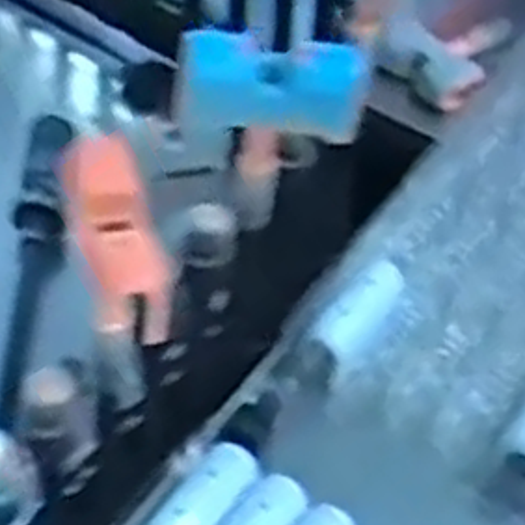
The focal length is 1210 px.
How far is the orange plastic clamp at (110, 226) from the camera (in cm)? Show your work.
Endpoints: (84, 135), (151, 345)
Actual size ≈ 8.1 cm
Size in the image = √((151 - 84)² + (345 - 135)²) = 220 px
Distance from the camera = focal length × actual size / size in the image = 1210 × 8.1 / 220 = 44.5 cm
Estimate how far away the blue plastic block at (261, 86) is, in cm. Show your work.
Endpoints: (176, 79), (366, 99)
Actual size ≈ 8.0 cm
Size in the image = √((366 - 176)² + (99 - 79)²) = 191 px
Distance from the camera = focal length × actual size / size in the image = 1210 × 8.0 / 191 = 50.7 cm
